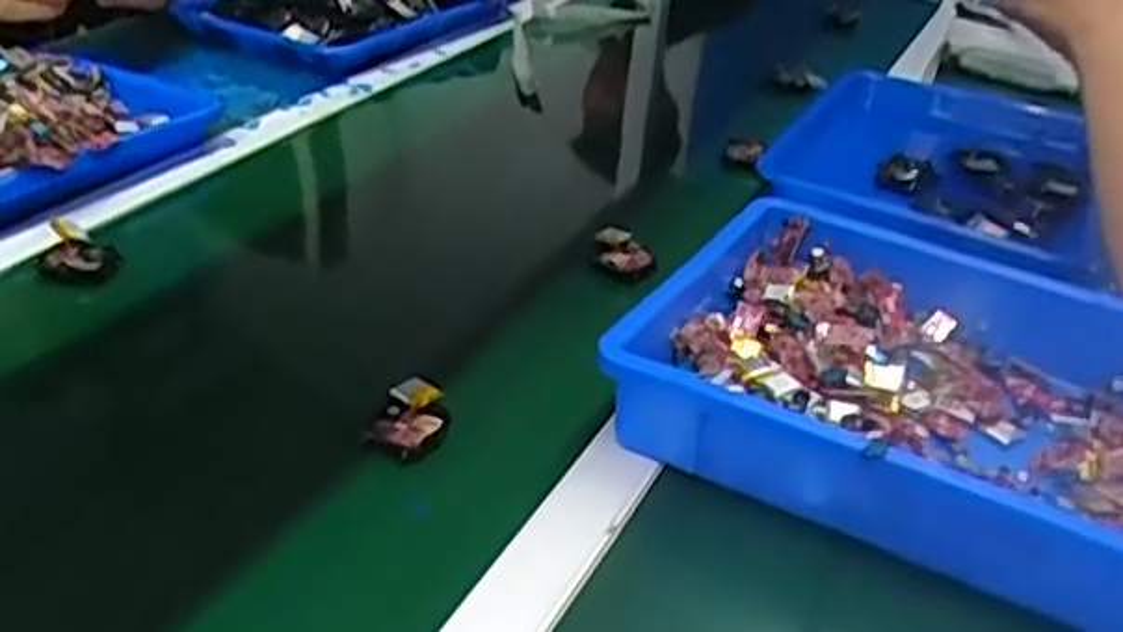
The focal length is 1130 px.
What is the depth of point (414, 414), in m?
0.60
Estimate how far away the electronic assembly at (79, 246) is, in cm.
74.0
